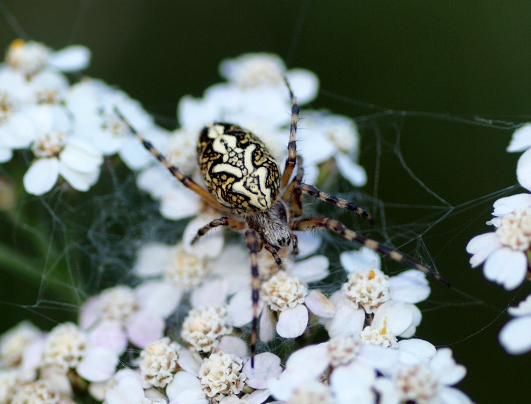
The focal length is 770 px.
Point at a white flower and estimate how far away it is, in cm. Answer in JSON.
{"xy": [375, 297], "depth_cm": 5.3}
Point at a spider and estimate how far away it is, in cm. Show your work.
Position in the image: (262, 194)
Edge pixels: (114, 108), (448, 283)
Size in the image = √((448 - 114)² + (283 - 108)²) = 377 px
True size ≈ 3.0 cm
Depth = focal length · true size / size in the image = 770 · 3.0 / 377 = 6.1 cm
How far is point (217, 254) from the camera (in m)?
0.060
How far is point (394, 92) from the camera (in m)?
0.081
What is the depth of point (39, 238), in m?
0.064
